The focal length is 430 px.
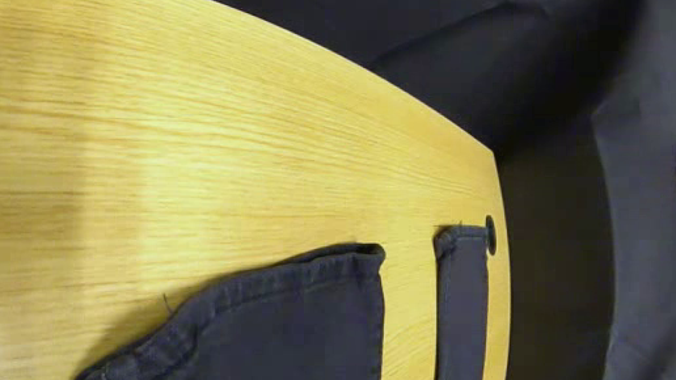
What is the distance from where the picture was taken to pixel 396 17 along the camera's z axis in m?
0.678

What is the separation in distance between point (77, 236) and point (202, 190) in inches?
2.18

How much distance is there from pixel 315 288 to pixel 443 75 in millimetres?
661

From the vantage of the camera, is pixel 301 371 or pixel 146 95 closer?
pixel 146 95

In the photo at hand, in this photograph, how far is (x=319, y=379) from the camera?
0.183m

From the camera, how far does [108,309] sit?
110mm

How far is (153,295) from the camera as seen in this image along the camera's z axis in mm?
125

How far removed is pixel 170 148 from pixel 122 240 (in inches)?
1.78

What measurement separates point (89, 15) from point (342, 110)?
16.3 cm

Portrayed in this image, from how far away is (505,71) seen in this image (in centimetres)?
67.4

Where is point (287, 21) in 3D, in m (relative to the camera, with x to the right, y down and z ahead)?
(-0.061, -0.335, 0.688)

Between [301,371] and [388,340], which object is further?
[388,340]

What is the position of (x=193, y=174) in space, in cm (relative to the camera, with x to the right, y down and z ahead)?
(-5.4, -0.7, 15.2)

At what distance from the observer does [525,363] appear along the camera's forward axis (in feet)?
2.022

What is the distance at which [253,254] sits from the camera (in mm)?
169

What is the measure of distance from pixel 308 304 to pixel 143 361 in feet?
0.289

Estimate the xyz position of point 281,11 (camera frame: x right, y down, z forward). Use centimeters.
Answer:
(-6.8, -35.3, 67.2)

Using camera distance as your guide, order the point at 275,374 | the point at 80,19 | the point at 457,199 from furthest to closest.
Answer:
1. the point at 457,199
2. the point at 275,374
3. the point at 80,19

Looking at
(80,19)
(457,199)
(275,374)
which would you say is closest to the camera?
(80,19)

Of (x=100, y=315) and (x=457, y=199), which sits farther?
(x=457, y=199)

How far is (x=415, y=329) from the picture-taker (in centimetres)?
29.8

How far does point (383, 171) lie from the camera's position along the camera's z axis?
0.291m

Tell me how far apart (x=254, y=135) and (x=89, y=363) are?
0.129m
